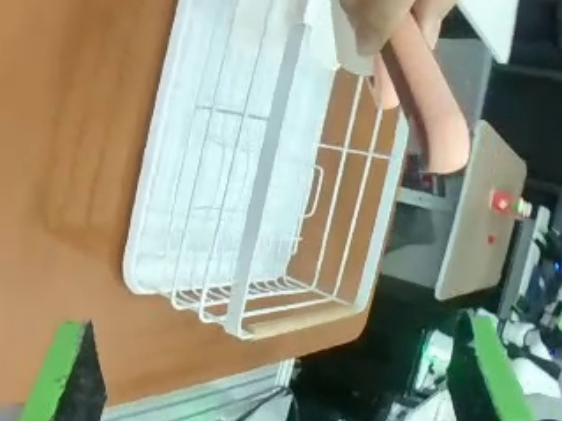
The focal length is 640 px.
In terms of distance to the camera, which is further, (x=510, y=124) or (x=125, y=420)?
(x=510, y=124)

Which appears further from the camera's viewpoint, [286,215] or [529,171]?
[529,171]

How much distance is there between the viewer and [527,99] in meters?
4.755

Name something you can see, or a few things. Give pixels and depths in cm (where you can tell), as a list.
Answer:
- rack (233, 166): 71.5 cm
- hand-held roller (428, 104)

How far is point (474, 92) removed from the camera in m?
4.632

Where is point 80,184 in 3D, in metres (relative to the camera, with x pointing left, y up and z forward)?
(0.170, 0.021, 0.524)

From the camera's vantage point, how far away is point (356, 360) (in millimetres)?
2300

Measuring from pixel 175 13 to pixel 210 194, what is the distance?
0.674 feet

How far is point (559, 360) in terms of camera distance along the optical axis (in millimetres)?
1080

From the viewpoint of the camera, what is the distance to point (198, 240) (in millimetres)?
688

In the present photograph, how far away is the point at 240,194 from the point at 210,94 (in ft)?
0.455

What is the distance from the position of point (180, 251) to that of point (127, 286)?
0.080 m

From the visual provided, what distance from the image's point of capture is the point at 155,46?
1.844ft

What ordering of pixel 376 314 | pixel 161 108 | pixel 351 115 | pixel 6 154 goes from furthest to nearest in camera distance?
pixel 376 314 → pixel 351 115 → pixel 161 108 → pixel 6 154

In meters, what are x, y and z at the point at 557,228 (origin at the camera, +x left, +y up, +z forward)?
(-2.135, -0.163, 4.629)

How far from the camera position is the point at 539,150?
470.2cm

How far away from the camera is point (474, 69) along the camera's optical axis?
4554 millimetres

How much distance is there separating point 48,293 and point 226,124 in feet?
0.889
